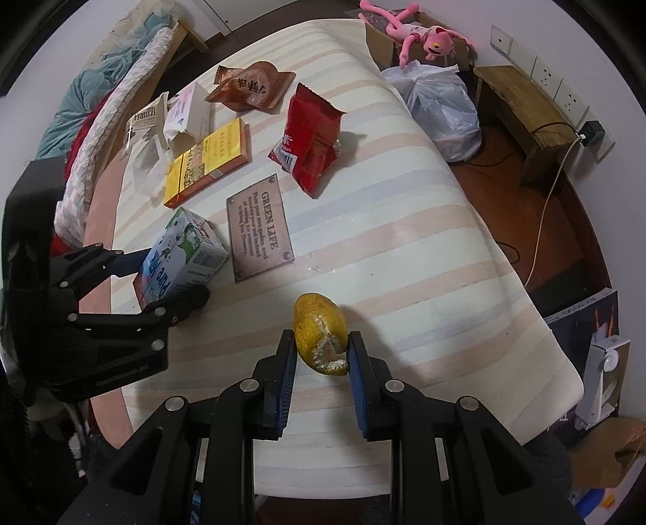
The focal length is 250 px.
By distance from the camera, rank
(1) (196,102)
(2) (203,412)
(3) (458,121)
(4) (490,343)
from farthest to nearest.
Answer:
(3) (458,121), (1) (196,102), (4) (490,343), (2) (203,412)

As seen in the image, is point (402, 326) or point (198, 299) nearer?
point (402, 326)

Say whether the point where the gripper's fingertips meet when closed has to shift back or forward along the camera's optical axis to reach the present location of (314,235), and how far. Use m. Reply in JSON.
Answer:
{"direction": "forward", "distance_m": 0.029}

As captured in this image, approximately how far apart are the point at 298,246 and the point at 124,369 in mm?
127

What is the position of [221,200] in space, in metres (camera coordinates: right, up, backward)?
(-0.085, 0.063, -0.193)

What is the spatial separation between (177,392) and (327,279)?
0.555 feet

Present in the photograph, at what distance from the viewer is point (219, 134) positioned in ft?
0.648

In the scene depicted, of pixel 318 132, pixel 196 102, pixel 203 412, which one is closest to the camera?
pixel 203 412

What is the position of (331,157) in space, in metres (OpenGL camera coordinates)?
(0.007, 0.079, -0.154)

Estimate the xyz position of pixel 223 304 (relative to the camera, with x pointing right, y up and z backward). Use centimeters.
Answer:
(-7.2, -2.1, -17.3)

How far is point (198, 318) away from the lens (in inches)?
7.03

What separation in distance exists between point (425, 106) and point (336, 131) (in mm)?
564

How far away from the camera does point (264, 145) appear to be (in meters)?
0.188

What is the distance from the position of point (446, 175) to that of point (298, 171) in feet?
0.328

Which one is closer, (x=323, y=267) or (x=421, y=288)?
(x=421, y=288)

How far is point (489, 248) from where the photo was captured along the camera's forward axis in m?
0.141

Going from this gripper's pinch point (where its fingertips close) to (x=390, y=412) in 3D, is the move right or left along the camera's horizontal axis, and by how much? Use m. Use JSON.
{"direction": "right", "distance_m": 0.020}

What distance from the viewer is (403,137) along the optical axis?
15.0 centimetres

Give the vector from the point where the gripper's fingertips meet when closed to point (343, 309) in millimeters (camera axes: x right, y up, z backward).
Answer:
(12, 16, -15)

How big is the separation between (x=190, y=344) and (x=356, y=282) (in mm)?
142

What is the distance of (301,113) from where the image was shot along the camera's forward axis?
5.08 inches

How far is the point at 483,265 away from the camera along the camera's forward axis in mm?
126

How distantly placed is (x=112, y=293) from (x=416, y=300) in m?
0.347

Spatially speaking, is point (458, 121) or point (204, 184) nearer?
point (204, 184)

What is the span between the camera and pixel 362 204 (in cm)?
15.1

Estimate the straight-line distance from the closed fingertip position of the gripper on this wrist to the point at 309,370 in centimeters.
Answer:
2.8

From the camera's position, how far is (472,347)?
0.116 m
